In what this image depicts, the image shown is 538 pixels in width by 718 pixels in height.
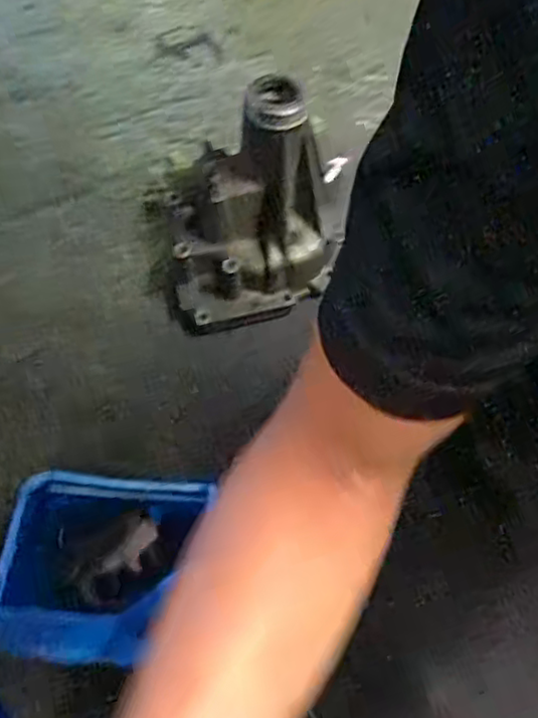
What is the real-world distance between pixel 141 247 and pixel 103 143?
0.751 ft

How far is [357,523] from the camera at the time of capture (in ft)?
1.087

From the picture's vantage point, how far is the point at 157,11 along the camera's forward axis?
45.74 inches

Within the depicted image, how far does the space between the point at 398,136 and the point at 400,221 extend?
3.5 centimetres

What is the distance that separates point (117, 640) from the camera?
1.884 feet

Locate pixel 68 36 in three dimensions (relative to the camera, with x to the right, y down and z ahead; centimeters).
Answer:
(-31.3, -50.4, 108.6)

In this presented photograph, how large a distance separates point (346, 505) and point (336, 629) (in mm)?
59

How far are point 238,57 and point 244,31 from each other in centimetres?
6.2

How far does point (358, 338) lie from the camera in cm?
30.6

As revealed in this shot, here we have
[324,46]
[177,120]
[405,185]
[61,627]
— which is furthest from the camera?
[324,46]

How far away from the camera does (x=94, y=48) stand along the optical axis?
1104 mm

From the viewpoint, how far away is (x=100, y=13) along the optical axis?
3.769ft

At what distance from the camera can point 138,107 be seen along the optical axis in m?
1.021

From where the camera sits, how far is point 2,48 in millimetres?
1050

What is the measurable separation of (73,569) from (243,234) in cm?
40.3

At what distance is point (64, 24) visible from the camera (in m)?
1.083

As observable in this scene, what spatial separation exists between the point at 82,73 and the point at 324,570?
0.984 meters

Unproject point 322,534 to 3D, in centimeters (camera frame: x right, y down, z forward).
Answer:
(2.6, 8.6, 32.9)

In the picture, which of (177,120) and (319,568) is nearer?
(319,568)

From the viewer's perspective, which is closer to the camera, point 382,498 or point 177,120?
point 382,498

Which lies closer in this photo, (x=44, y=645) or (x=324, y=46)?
(x=44, y=645)

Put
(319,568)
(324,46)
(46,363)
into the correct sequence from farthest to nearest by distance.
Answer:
1. (324,46)
2. (46,363)
3. (319,568)

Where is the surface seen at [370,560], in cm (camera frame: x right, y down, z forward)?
(5.0, 10.0, 33.1)
